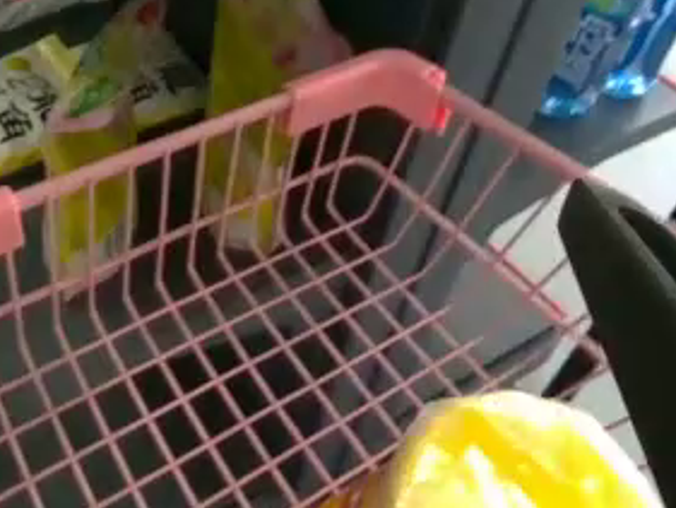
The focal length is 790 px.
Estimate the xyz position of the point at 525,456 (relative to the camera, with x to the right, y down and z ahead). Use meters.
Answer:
(0.044, 0.049, 0.202)

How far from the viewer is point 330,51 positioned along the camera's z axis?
0.463 m

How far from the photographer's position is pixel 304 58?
468 millimetres

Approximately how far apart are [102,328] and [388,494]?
34.8 centimetres

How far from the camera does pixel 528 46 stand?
0.506 metres

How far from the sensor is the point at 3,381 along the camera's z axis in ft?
1.563

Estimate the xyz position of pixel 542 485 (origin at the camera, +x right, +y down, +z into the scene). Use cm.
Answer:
(4.7, 5.5, 20.1)

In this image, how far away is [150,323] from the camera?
54.9cm

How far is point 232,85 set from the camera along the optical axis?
1.692 feet

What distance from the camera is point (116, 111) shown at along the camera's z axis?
0.419 metres

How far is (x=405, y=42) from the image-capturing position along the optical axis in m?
0.476

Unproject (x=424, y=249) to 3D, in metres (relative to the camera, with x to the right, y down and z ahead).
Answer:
(0.063, -0.004, 0.629)

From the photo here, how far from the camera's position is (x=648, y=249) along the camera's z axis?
107 millimetres
